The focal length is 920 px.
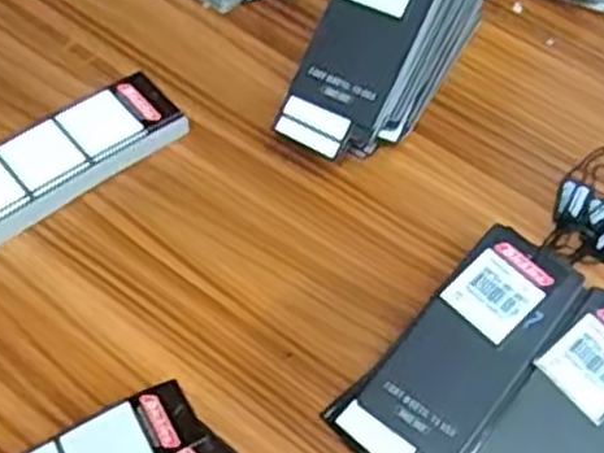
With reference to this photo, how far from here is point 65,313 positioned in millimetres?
434

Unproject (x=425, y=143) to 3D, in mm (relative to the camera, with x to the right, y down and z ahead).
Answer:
(66, -45, 490)

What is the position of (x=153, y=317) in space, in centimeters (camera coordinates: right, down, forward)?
(-6.8, 4.2, 42.9)

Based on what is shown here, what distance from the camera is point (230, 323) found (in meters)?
0.424

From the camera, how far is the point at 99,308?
0.433m

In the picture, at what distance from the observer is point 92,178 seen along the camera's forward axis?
46.3 centimetres

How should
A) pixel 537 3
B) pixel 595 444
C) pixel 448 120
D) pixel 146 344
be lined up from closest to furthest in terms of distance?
pixel 595 444 < pixel 146 344 < pixel 448 120 < pixel 537 3

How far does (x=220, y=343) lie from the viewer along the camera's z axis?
41.7 centimetres

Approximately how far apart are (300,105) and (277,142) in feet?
0.119

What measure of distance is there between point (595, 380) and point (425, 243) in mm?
108

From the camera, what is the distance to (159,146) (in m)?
0.476

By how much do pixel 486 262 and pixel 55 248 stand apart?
8.18 inches

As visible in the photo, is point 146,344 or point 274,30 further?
point 274,30

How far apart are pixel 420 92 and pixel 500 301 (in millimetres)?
130

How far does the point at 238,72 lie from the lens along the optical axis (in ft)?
1.746

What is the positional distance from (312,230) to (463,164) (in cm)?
9.4

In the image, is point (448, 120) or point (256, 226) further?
point (448, 120)

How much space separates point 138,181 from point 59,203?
40mm

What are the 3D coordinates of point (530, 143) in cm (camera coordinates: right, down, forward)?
(12.4, -4.5, 49.0)

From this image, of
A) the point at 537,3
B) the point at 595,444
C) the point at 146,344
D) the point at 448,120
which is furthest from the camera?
the point at 537,3

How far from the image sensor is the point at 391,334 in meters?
0.417

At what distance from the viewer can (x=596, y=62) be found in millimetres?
524
